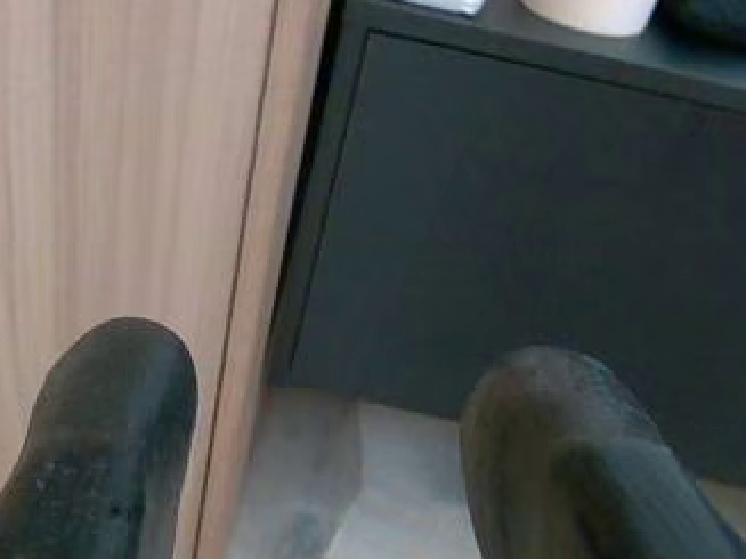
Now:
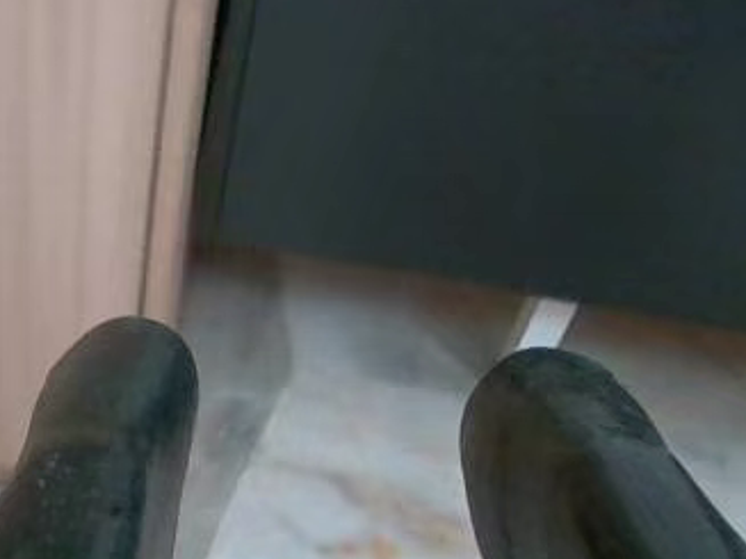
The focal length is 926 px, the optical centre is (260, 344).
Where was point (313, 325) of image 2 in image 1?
[385, 439]
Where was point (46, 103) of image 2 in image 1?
[128, 307]
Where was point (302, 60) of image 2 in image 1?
[372, 238]
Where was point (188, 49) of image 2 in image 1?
[253, 273]
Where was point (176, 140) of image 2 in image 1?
[242, 342]
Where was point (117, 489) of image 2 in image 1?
on the gripper
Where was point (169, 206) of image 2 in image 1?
[234, 392]
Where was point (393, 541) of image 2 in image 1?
out of view
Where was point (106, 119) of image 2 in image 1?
[179, 323]
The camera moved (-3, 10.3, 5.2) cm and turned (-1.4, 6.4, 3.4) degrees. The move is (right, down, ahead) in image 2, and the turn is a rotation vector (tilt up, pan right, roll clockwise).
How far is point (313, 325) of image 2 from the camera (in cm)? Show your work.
Match in image 1: (385, 439)
Lens distortion: small
Corrected for the turn = (385, 439) rotated by (1.4, -6.4, -3.4) degrees = (285, 411)
Parallax in y = 411 - 325 = 86 px
Pixels from centre = 411 - 344 = 67 px
Depth = (focal length * move down - pixels from centre * move ahead) / parallax = (926 * 10.3 - 67 * 5.2) / 86 = (9537.8 - 348.4) / 86 = 9189.4 / 86 = 106.9 cm
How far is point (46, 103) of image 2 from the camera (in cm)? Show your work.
Match in image 1: (128, 307)
Lens distortion: small
Corrected for the turn = (128, 307) rotated by (1.4, -6.4, -3.4) degrees = (17, 294)
Parallax in y = 294 - 103 = 191 px
Pixels from centre = 294 - 344 = -50 px
Depth = (focal length * move down - pixels from centre * move ahead) / parallax = (926 * 10.3 - (-50) * 5.2) / 191 = (9537.8 - (-260)) / 191 = 9797.8 / 191 = 51.3 cm
